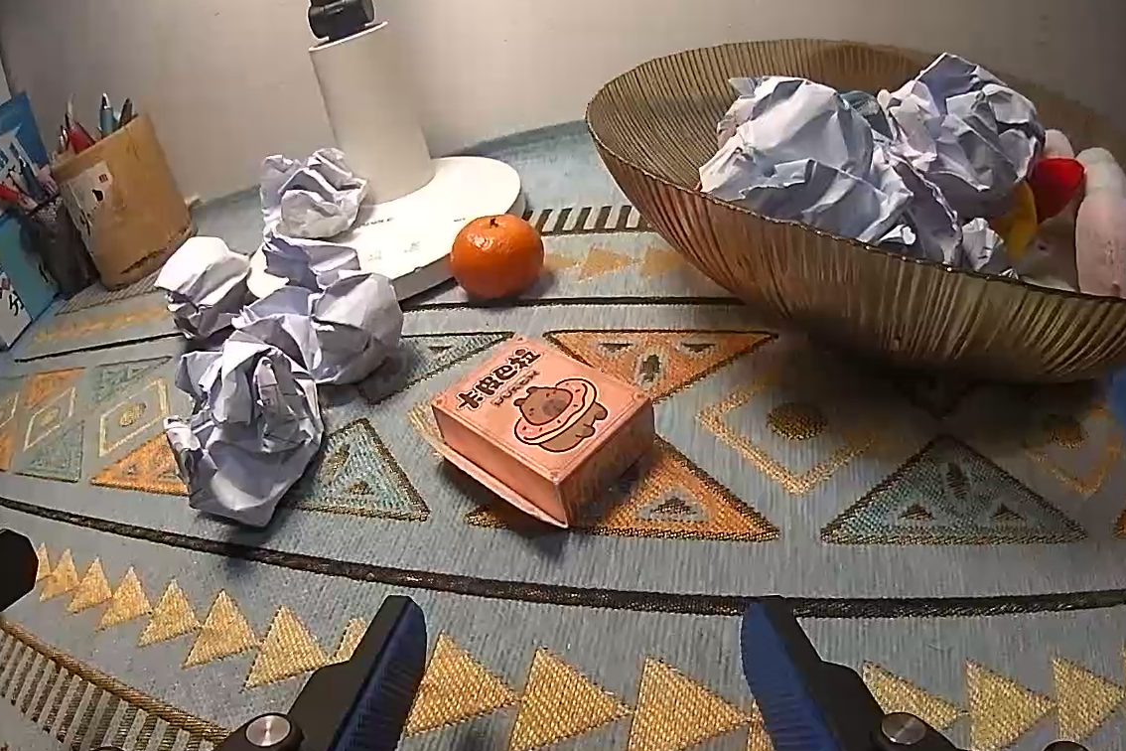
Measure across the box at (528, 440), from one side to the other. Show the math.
True span ≈ 4.6 cm
Edge pixels: (495, 491), (581, 362)
Apparent span = sqrt((581 - 495)^2 + (491 - 362)^2) = 155 px
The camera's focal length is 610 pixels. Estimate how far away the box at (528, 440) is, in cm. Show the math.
Depth = focal length * true span / apparent span = 610 * 4.6 / 155 = 18.1 cm
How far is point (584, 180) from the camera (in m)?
0.324
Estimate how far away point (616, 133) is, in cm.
22.1
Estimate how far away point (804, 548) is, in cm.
15.2
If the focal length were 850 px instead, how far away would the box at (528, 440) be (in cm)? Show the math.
Depth = focal length * true span / apparent span = 850 * 4.6 / 155 = 25.2 cm
